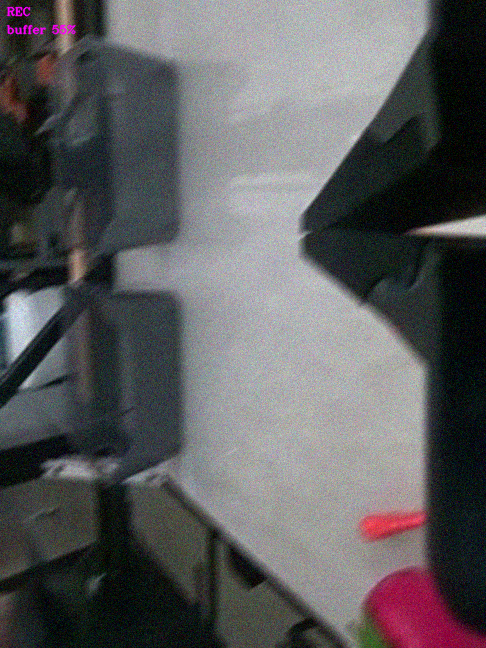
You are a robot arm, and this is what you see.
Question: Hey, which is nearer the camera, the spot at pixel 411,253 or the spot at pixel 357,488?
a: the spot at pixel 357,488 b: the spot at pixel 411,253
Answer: b

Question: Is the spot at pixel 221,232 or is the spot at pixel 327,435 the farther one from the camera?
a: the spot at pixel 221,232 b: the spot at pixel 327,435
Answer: a

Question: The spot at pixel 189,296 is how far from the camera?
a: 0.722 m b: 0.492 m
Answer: b

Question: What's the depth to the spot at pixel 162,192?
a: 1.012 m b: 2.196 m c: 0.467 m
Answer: c

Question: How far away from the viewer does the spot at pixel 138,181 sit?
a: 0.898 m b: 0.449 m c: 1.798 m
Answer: b

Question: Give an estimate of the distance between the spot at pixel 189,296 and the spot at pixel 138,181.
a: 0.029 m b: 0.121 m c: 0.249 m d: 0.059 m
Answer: b

